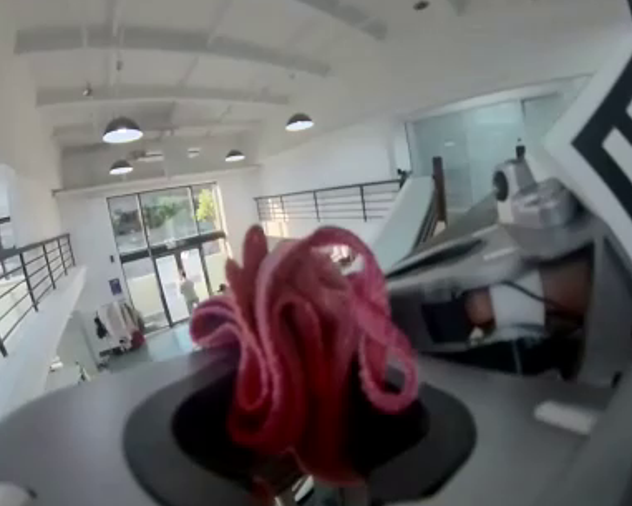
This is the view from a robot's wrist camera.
<question>How far off is point (211, 19) from whoever took this picture? Measure in cm. Round it. Spell it out.</question>
<answer>two hundred thirty-six centimetres</answer>
<question>How far does the camera sit from point (125, 246)? Measure in cm. Round it. Spell it out.</question>
<answer>five hundred seventy-nine centimetres</answer>
<question>In this picture, how far from the camera is point (299, 165)? Measure in cm. Round it. Spell it out.</question>
<answer>six hundred thirty-eight centimetres</answer>
<question>Of the two, point (262, 53) and point (266, 108), which one is farther back?</question>
<answer>point (266, 108)</answer>
<question>How far away from the viewer does point (103, 262) sit? Measure in cm. Round it. Spell it out.</question>
<answer>five hundred twenty-eight centimetres</answer>
<question>How far away does point (418, 80) sit from the point where this was shot? Measure in cm. Round it. Spell it out.</question>
<answer>three hundred sixty-one centimetres</answer>
